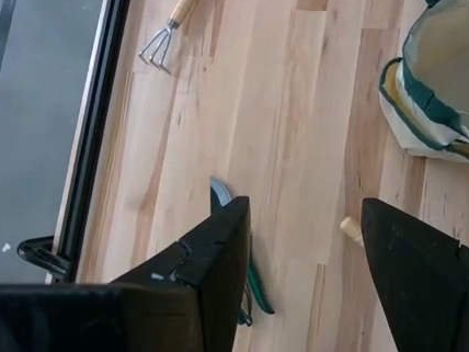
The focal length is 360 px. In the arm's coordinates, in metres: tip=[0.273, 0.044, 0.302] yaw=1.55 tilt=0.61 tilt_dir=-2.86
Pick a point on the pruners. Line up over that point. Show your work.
Pruners: at (256, 288)
Spot straight below the gripper: (341, 235)
Error right in the picture ≈ -0.097 m
Error up in the picture ≈ -0.058 m
Picture right, in the arm's axes = (cos(yaw), sin(yaw)) = (cos(1.55), sin(1.55)) = (0.021, 1.000)
Picture up, in the arm's axes = (-sin(yaw), cos(yaw)) = (-1.000, 0.021)
Move = error right · picture right + error up · picture up = -0.097 · (0.021, 1.000) + (-0.058) · (-1.000, 0.021) = (0.056, -0.098) m
Goal = tip + move = (0.273, 0.044) + (0.056, -0.098) = (0.329, -0.054) m
Length of the move = √(0.056² + (-0.098)²) = 0.113 m
Lined up already (within 0.02 m)? 0.113 ≥ 0.02, so no
